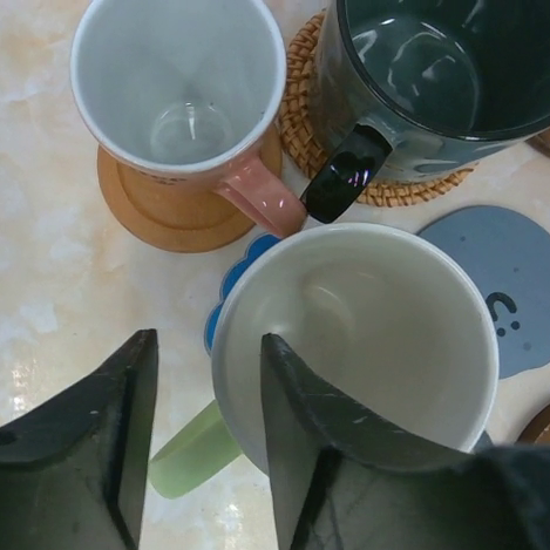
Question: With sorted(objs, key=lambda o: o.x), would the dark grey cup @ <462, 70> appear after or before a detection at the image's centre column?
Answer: after

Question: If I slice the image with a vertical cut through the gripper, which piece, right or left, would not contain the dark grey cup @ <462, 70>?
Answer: left

